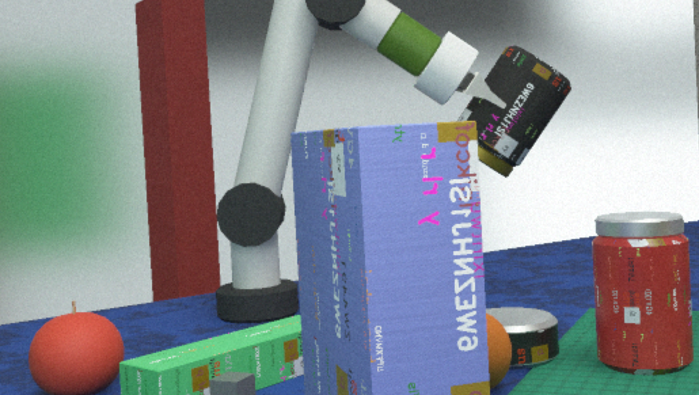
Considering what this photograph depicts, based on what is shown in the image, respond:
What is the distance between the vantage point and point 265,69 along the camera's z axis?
3.179 ft

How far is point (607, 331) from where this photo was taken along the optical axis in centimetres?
68.3

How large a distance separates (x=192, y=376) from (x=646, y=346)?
341 mm

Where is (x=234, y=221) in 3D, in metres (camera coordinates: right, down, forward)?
(-0.125, 0.026, 0.962)

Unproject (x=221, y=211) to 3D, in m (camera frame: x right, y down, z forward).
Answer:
(-0.138, 0.014, 0.961)

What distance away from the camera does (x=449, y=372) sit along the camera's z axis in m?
0.448

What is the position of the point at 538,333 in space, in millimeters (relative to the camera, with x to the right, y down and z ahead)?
(152, 109, 708)

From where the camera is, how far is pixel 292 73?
0.965m

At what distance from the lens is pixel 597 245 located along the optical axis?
686 millimetres

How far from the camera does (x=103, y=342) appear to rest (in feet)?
2.293

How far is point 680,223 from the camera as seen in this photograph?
67.0 centimetres

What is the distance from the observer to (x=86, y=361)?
687 millimetres

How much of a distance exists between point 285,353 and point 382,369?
299 mm

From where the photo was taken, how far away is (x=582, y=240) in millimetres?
1475
